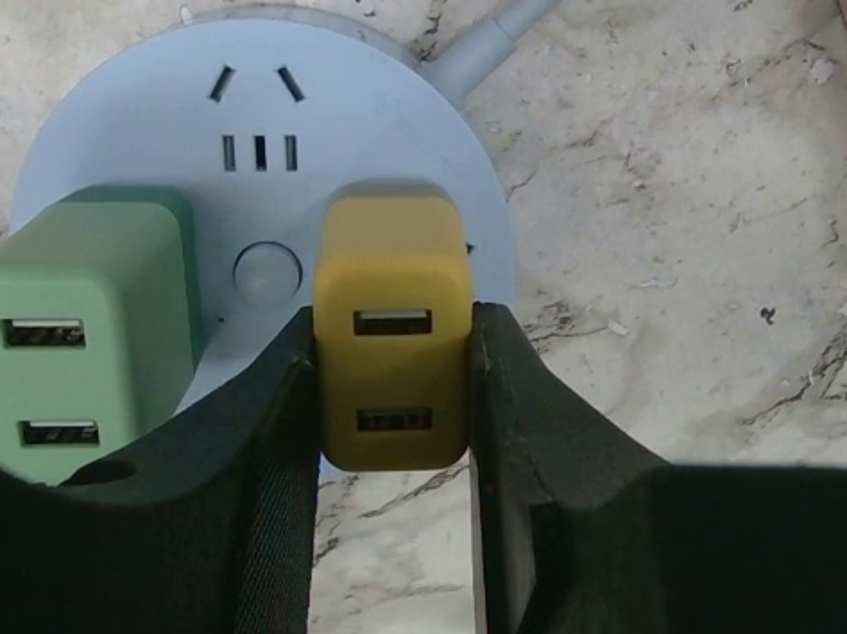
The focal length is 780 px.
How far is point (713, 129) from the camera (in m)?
0.19
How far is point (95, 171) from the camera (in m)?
0.15
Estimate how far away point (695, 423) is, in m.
0.22
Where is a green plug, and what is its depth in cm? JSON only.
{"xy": [85, 321], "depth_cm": 11.7}
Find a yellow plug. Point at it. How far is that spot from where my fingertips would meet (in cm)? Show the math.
Where the fingertips would meet: pixel (402, 321), depth ~ 14.9 cm
Yellow plug: pixel (391, 267), depth ~ 12.3 cm
Forward = object depth - fingertip depth = 12.3 - 14.9 = -2.6 cm
Right of the fingertips ~ 0.0 cm
Down from the fingertips ~ -1.2 cm
Distance = sqrt(forward**2 + right**2 + down**2) = sqrt((-2.6)**2 + 0.0**2 + (-1.2)**2) = 2.9 cm
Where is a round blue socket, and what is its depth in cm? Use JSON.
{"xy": [256, 99], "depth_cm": 15.4}
